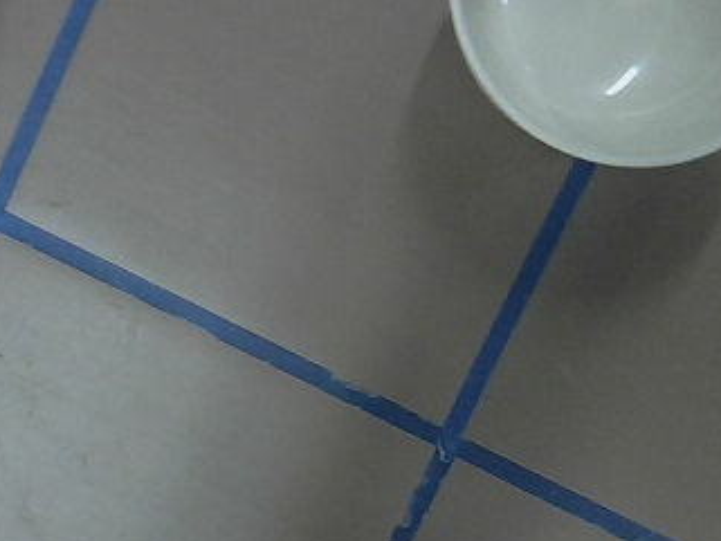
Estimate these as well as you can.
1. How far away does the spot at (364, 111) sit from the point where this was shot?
About 48.9 centimeters
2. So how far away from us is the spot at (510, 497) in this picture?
About 50.2 centimeters
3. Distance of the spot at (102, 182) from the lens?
About 47.7 centimeters
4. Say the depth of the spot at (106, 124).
About 47.6 centimeters
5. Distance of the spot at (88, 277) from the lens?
About 47.8 centimeters
